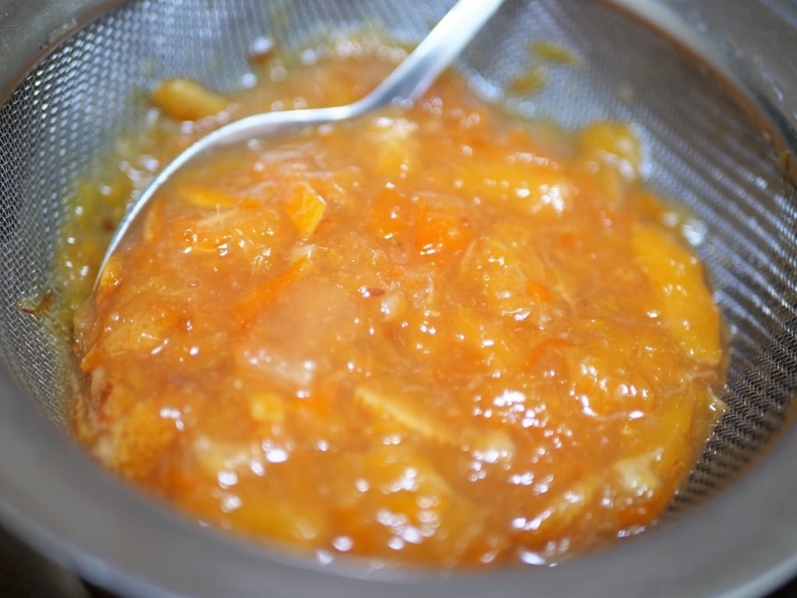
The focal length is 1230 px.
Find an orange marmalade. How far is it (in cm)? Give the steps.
Location: (401, 330)
Edge pixels: (75, 283), (721, 364)
Apparent size = √((721 − 75)² + (364 − 283)²) = 651 px
Actual size ≈ 10.3 cm
Depth = focal length × actual size ÷ apparent size = 1230 × 10.3 ÷ 651 = 19.5 cm
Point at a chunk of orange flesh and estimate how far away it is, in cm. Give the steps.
Location: (679, 293)
Edge pixels: (644, 226), (716, 361)
Apparent size = √((716 − 644)² + (361 − 226)²) = 153 px
Actual size ≈ 2.7 cm
Depth = focal length × actual size ÷ apparent size = 1230 × 2.7 ÷ 153 = 21.7 cm
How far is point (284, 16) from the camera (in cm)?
25.3
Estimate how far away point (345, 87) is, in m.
0.248
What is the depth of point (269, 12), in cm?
25.1
